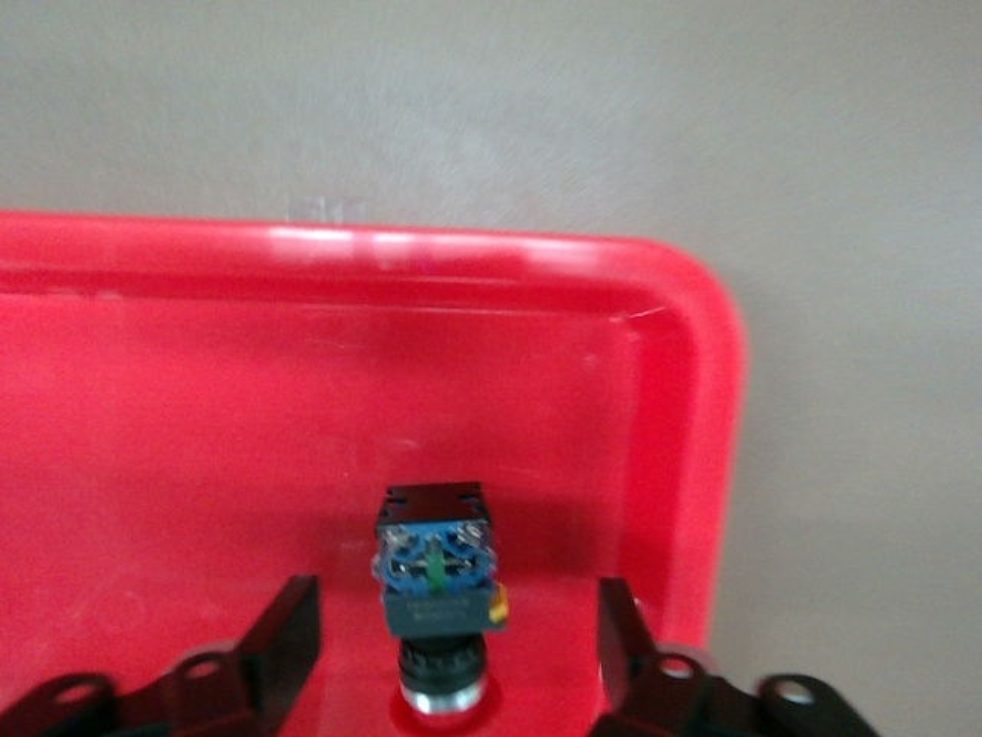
Query: tcp to the button @ (438, 573) along the approach axis, how far
In m, please. A rough figure will do.
Result: 0.01
